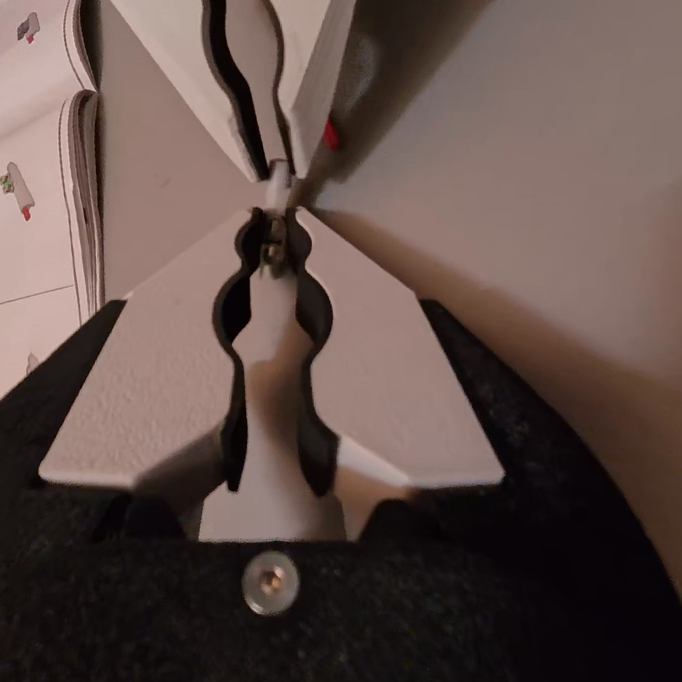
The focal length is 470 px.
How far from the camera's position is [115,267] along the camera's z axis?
17.8 centimetres

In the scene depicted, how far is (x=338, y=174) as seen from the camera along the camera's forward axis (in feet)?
0.472

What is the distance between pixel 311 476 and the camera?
84 millimetres

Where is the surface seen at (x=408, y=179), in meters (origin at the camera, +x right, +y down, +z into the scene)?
(0.019, -0.049, 0.136)

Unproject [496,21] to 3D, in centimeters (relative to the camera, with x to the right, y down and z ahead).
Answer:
(4.4, -9.3, 12.8)

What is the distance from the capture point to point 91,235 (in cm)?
17.8

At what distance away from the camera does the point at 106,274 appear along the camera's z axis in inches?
7.05

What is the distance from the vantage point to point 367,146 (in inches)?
5.55

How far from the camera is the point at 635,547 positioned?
0.068 metres

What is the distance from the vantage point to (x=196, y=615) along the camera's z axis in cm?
5.1

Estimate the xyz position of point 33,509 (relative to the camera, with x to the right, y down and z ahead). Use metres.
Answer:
(-0.040, 0.021, 0.060)

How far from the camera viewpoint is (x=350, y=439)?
7.3 cm
